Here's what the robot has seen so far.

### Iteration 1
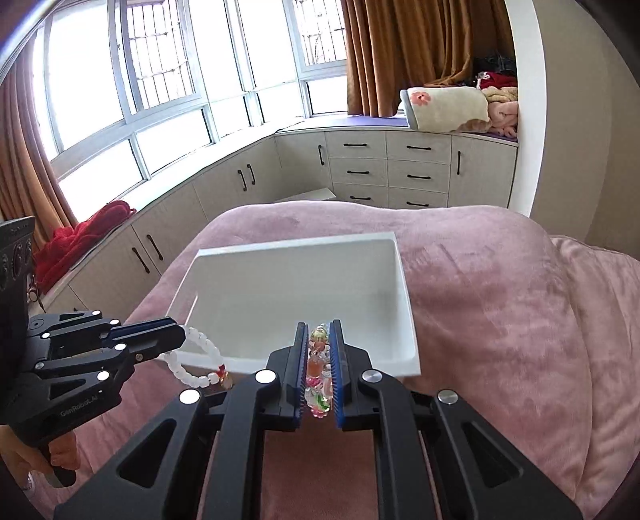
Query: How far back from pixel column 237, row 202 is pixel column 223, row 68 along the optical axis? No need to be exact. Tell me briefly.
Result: About 23 cm.
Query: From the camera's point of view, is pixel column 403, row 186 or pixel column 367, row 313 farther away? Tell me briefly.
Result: Pixel column 403, row 186, by depth.
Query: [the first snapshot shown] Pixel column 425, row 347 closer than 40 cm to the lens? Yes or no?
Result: yes

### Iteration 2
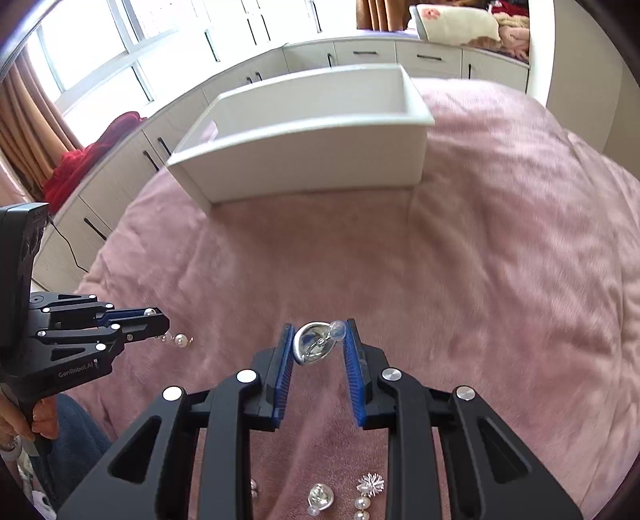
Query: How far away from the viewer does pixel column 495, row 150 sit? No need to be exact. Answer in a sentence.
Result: I'd say 21 cm.
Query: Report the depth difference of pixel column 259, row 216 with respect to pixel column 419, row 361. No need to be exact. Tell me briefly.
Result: Roughly 11 cm.
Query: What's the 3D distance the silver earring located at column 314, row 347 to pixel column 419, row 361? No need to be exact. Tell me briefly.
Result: 10 cm or so.
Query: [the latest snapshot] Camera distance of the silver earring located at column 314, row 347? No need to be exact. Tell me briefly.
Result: Roughly 11 cm from the viewpoint.
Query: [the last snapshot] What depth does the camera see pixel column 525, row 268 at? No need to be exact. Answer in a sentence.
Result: Pixel column 525, row 268 sits about 15 cm away.

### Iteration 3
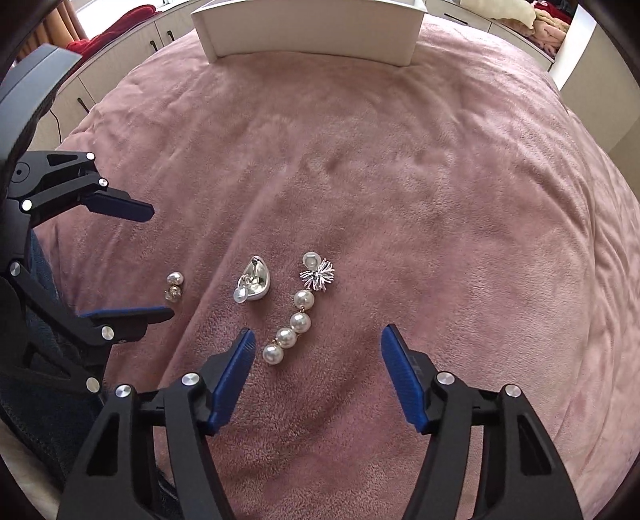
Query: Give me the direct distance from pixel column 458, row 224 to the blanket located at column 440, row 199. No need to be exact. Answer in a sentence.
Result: I get 2 cm.
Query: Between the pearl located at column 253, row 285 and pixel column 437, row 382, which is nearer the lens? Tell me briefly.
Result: Closer: pixel column 437, row 382
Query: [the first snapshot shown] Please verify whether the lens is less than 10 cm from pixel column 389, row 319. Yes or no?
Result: no
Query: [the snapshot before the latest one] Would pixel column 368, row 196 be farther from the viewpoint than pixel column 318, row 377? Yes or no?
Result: yes
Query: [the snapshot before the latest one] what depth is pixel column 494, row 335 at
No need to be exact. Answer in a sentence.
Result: The camera is 15 cm from pixel column 494, row 335.
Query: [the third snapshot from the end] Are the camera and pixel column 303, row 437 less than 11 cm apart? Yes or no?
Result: no
